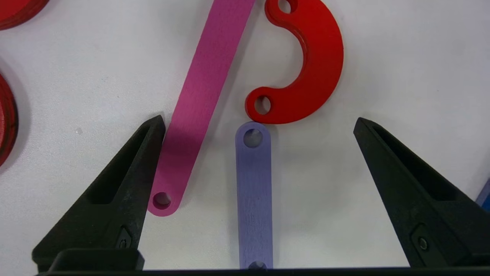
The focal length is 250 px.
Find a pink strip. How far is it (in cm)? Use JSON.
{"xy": [179, 135], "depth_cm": 12.2}
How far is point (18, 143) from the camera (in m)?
0.12
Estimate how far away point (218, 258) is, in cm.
13.7
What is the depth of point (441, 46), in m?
0.14
